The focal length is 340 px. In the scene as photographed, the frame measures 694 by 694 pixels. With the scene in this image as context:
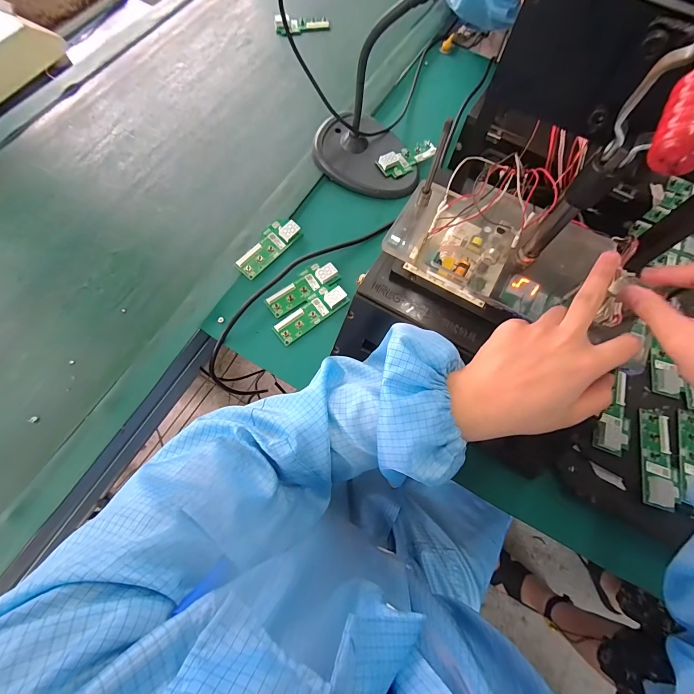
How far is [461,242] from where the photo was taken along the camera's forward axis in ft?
1.157

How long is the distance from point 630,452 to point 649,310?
20.1cm

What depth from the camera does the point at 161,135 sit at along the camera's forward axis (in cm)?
52.9

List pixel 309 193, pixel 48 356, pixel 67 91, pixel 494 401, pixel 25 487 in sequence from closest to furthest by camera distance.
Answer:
pixel 494 401 → pixel 25 487 → pixel 48 356 → pixel 309 193 → pixel 67 91

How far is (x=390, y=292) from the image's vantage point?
352 millimetres

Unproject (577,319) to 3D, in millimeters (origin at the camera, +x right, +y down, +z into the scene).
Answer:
(171, -21, 252)

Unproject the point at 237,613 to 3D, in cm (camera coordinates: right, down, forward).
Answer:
(-5.5, 13.4, 17.1)

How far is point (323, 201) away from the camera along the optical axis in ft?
1.614

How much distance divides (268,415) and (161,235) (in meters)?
0.330

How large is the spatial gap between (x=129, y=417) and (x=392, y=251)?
336 millimetres

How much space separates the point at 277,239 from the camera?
18.04 inches

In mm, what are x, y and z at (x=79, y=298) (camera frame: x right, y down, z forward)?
(-338, -61, 430)

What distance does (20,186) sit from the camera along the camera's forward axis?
1.601 feet

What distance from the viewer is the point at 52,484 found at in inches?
13.81

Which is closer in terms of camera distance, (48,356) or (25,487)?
(25,487)

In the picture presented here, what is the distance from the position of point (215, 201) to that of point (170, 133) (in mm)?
160

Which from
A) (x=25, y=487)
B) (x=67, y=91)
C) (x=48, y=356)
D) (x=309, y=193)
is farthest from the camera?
(x=67, y=91)

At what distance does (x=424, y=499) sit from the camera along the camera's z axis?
54.6 cm

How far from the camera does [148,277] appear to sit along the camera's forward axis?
1.441 ft

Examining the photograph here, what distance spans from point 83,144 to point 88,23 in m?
0.425

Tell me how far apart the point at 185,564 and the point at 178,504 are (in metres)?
0.038

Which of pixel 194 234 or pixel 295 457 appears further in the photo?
pixel 194 234
